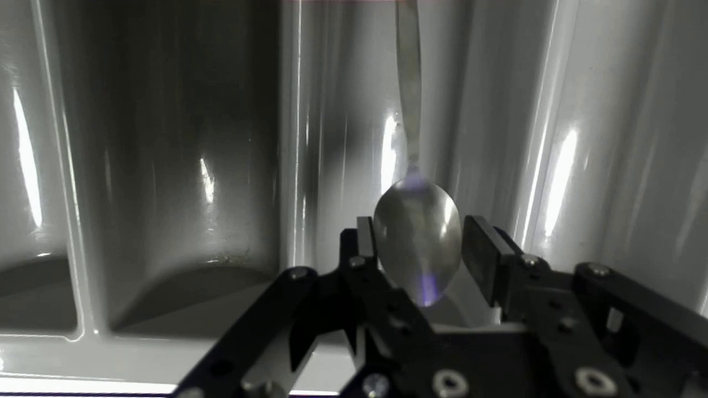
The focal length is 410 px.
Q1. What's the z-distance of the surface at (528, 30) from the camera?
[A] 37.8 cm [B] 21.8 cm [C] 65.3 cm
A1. [B]

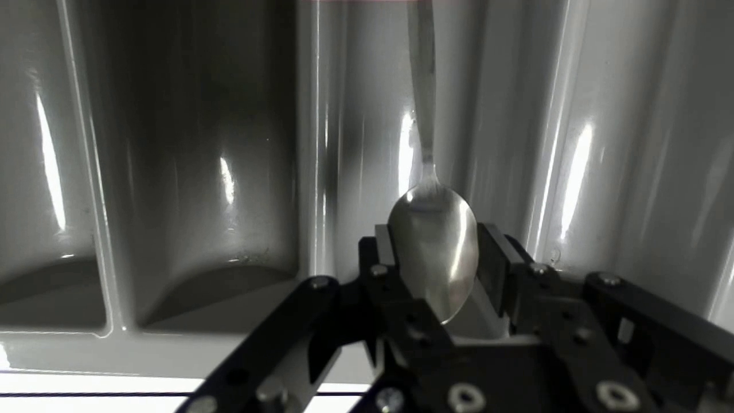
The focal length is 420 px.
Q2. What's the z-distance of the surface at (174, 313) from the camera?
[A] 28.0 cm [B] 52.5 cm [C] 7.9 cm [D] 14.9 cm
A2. [A]

